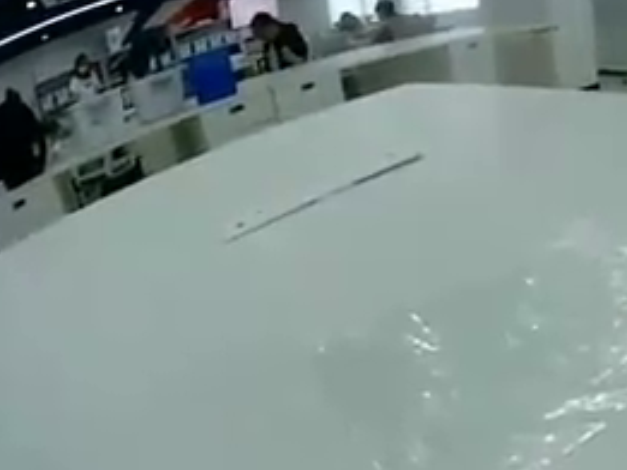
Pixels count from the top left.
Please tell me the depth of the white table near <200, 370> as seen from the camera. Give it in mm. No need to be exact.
381 millimetres

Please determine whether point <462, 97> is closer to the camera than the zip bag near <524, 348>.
Nope

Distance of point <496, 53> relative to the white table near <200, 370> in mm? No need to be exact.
3739 millimetres

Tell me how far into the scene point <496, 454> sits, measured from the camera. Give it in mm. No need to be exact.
226 millimetres

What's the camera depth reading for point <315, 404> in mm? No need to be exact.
308 millimetres

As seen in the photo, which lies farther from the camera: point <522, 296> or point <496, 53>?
Point <496, 53>

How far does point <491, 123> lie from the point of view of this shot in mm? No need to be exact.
801 millimetres

